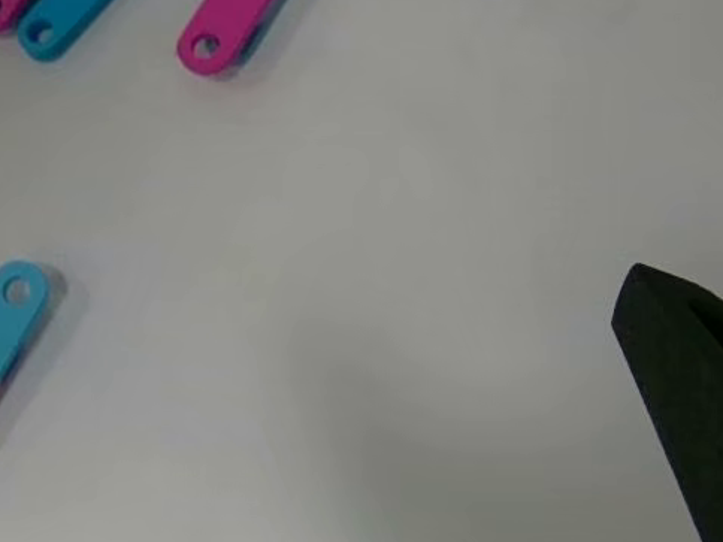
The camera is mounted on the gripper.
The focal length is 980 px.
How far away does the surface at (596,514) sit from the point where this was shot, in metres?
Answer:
Close to 0.275 metres.
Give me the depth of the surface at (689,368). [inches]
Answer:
4.5 inches from the camera.
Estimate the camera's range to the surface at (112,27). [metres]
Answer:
Its depth is about 0.337 metres.
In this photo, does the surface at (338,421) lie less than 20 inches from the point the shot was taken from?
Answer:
Yes
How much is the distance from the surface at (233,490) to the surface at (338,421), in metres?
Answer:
roughly 0.037 metres
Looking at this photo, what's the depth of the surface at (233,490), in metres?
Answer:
It's about 0.282 metres away.
